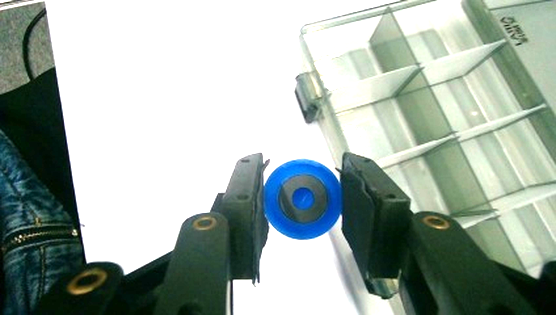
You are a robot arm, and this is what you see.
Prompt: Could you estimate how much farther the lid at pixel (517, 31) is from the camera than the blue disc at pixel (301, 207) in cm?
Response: roughly 12.8 centimetres

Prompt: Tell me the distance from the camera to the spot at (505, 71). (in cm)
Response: roughly 19.5 centimetres

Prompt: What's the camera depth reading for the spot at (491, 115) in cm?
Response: roughly 21.7 centimetres

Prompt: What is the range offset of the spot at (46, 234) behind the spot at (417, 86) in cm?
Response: roughly 3.4 centimetres

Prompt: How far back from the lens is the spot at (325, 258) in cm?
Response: roughly 18.5 centimetres

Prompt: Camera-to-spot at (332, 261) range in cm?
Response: roughly 18.5 centimetres

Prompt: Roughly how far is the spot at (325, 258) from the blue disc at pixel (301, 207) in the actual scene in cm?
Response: roughly 10.9 centimetres

